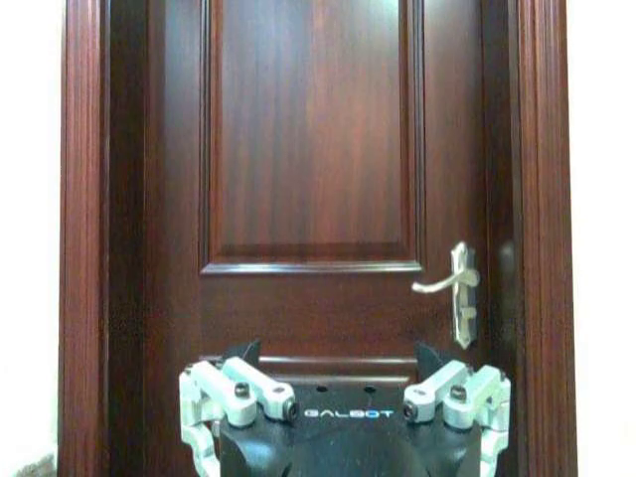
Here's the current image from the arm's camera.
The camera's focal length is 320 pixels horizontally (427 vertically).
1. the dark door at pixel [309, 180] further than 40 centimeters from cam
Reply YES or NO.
YES
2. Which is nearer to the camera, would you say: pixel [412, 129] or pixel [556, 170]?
pixel [556, 170]
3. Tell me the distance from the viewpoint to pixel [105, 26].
57.4 centimeters
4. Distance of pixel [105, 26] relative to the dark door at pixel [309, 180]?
41.9 centimeters
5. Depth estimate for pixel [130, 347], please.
61.6 centimeters
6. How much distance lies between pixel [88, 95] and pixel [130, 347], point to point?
35.1 centimeters
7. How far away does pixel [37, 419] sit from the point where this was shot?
56.1 centimeters
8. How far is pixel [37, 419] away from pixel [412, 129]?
78.8 centimeters
